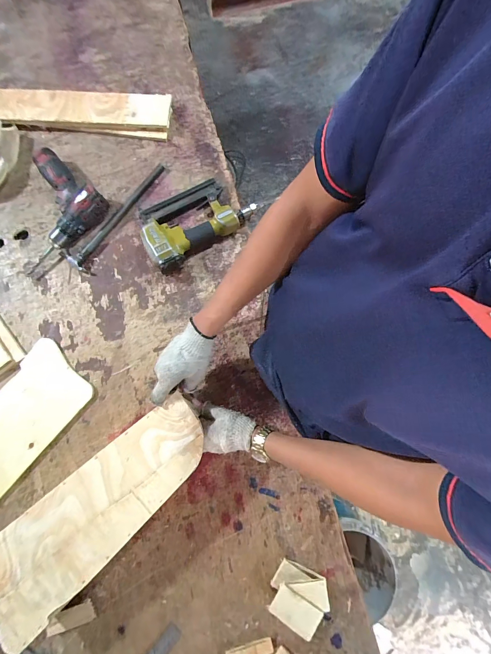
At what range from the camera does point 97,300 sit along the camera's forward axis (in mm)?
631

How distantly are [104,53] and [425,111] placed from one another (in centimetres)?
89.9

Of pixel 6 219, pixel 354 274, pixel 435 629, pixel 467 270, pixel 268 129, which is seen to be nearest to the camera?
pixel 467 270

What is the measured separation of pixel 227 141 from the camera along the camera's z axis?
1479mm

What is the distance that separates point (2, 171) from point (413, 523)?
0.964 meters

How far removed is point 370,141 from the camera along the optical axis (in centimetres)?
24.6

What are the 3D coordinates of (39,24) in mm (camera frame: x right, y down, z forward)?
(-530, -779, 765)

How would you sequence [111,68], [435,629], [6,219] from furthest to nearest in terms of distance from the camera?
[435,629] > [111,68] > [6,219]

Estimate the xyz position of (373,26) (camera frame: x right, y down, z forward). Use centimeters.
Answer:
(61.6, -145.1, 143.6)

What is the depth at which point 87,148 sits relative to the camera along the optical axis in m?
0.693

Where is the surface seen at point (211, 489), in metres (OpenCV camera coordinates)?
(-0.064, 0.310, 0.568)

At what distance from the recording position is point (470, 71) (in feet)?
0.511

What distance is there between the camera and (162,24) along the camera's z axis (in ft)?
2.472

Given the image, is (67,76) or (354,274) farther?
(67,76)

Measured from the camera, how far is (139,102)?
67.6 cm

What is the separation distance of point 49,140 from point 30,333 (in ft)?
1.507

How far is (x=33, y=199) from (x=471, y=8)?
2.628 feet

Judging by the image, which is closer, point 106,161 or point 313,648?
point 313,648

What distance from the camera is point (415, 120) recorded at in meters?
0.190

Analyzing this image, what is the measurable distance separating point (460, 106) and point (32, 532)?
705 millimetres

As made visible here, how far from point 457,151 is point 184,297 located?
0.529 metres

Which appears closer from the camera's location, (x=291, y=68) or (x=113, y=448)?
(x=113, y=448)

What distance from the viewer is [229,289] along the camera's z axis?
0.442m
